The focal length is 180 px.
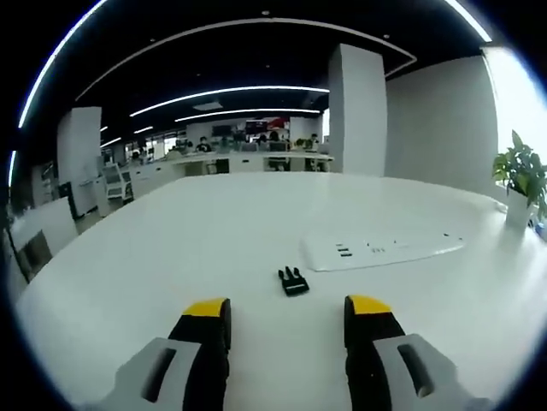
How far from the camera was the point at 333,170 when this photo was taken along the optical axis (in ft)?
9.005

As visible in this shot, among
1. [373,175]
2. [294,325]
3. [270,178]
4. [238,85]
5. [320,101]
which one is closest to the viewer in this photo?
[294,325]

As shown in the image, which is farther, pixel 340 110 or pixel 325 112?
pixel 325 112

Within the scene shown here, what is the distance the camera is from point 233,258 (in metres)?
0.185

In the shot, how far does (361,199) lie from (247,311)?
35.1 cm

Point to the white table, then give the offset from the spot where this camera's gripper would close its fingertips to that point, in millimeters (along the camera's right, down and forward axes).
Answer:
(205, 248), offset (-88, -11, 76)

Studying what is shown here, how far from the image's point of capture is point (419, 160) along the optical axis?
6.734 ft

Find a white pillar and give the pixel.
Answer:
(356, 116)

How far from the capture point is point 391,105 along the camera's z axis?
244.5 cm

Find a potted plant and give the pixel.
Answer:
[521, 184]

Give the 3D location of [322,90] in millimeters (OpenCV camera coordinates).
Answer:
(1036, -3159, 3712)

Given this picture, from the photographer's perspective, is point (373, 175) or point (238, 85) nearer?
point (373, 175)

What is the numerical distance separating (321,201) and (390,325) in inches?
12.15

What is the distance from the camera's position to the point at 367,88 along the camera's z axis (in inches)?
79.25

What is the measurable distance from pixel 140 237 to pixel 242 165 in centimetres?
182.7

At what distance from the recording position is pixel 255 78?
3.396 meters

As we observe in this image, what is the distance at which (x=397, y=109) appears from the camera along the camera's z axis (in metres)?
2.289

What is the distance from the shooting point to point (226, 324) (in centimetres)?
8.8

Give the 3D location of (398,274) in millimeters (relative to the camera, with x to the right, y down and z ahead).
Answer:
(118, 60, 149)

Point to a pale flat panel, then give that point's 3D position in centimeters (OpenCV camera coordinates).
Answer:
[389,249], at (13.2, 4.2, 19.1)

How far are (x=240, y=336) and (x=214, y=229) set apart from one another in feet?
0.579
